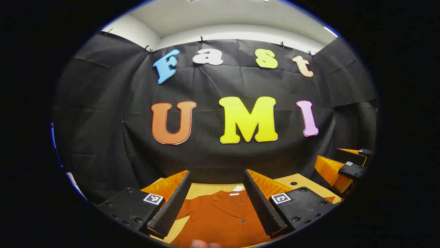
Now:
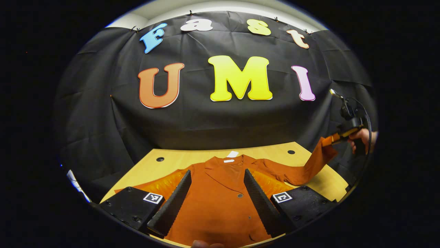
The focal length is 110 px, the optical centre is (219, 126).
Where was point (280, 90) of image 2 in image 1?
[285, 129]
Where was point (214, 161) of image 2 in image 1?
[220, 194]
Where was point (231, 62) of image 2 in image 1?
[240, 104]
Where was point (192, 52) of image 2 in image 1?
[204, 90]
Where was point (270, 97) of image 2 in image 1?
[275, 138]
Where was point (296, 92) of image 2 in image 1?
[300, 129]
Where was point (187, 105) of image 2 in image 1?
[197, 145]
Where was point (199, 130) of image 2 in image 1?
[208, 168]
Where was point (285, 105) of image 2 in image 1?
[289, 144]
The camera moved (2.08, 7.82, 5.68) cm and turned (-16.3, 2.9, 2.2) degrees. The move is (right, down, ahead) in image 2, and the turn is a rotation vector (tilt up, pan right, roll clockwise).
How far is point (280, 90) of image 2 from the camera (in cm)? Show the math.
Match in image 1: (285, 129)
Lens distortion: too large to triangulate
Estimated depth ≈ 55.6 cm
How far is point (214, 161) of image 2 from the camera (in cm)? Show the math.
Match in image 1: (220, 194)
Lens distortion: too large to triangulate
Estimated depth ≈ 51.2 cm
